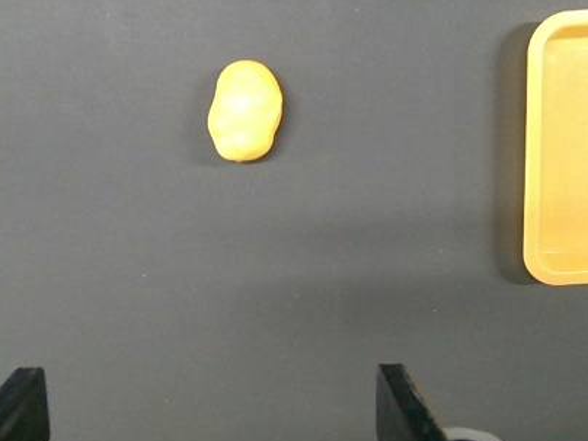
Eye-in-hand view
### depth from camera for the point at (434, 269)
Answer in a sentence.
It's 23.5 inches away.

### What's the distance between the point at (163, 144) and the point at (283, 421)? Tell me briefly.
Looks like 12.8 inches.

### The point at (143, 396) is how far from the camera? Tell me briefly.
About 24.0 inches from the camera.

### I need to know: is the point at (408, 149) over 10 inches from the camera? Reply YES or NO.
YES

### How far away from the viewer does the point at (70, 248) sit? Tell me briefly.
Roughly 22.3 inches from the viewpoint.

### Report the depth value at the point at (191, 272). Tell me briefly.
Estimated at 22.9 inches.

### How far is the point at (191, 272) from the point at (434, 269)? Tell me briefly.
Somewhere around 9.9 inches.

